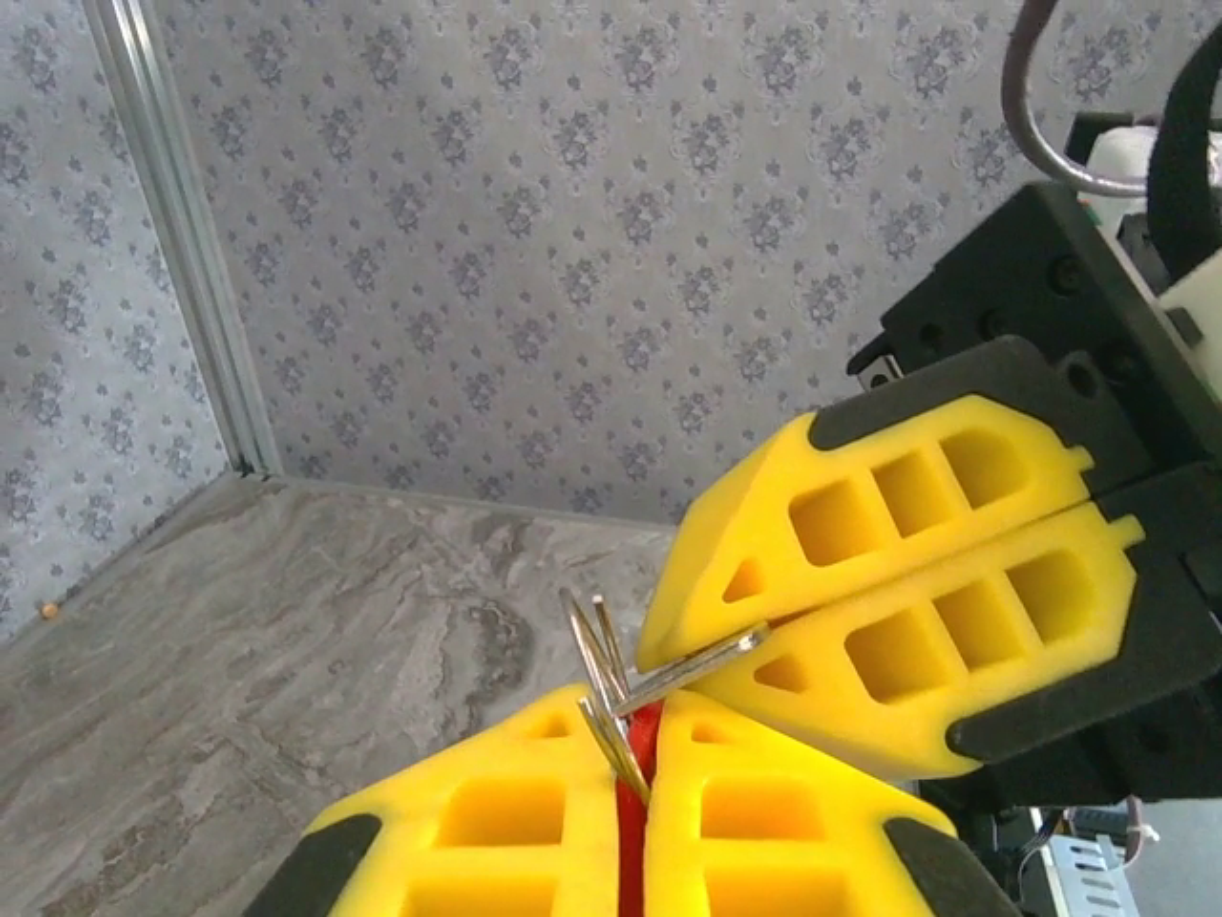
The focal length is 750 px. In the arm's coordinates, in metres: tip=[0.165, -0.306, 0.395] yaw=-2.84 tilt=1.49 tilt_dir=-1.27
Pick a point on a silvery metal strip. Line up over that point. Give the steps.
Silvery metal strip: pixel (701, 660)
Spot straight below the gripper: below the picture
Gap right in the picture ≈ 0.010 m
Gap up in the picture ≈ 0.007 m
Picture right, in the arm's axes = (cos(yaw), sin(yaw)) = (cos(-2.84), sin(-2.84)) = (-0.955, -0.297)
Picture up, in the arm's axes = (-sin(yaw), cos(yaw)) = (0.297, -0.955)
Move = gap right * picture right + gap up * picture up = 0.010 * (-0.955, -0.297) + 0.007 * (0.297, -0.955) = (-0.007, -0.010) m
New position = tip + move = (0.165, -0.306) + (-0.007, -0.010) = (0.158, -0.316) m
Distance to move = sqrt((-0.007)^2 + (-0.010)^2) = 0.012 m
Lined up already (within 0.02 m)? 0.012 < 0.02, so yes
